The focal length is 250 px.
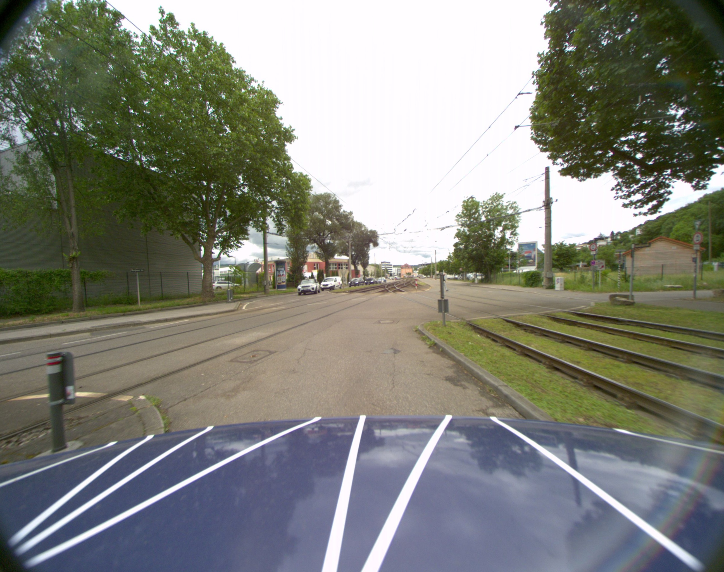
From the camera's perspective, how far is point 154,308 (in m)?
17.7

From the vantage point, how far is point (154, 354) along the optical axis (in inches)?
246

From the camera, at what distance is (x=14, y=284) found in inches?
574

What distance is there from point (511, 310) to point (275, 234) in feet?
90.9

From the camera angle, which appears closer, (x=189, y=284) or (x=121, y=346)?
(x=121, y=346)

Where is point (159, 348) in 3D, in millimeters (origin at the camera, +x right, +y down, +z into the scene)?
(-5429, 1589, 6779)

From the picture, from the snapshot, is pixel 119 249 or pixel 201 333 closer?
pixel 201 333

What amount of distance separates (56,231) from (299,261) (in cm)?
2243

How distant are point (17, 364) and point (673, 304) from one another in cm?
2158

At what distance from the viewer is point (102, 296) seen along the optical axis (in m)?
20.7

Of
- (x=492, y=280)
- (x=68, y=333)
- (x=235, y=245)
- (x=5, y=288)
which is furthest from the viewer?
(x=492, y=280)

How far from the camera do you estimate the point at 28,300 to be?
1505cm

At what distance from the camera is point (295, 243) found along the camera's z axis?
119 ft

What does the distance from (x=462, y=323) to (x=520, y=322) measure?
1.71m

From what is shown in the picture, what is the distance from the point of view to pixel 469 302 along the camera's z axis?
13044 millimetres

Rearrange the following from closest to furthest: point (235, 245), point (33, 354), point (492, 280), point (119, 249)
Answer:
point (33, 354), point (119, 249), point (235, 245), point (492, 280)

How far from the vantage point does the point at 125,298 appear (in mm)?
19740

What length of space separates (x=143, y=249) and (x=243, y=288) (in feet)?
40.4

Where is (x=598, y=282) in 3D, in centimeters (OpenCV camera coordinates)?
(1868, -49, 2024)

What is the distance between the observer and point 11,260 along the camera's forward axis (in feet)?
53.8

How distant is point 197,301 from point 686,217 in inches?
4790

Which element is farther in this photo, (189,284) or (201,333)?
(189,284)

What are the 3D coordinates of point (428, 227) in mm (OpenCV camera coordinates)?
(6631, -6321, 26081)
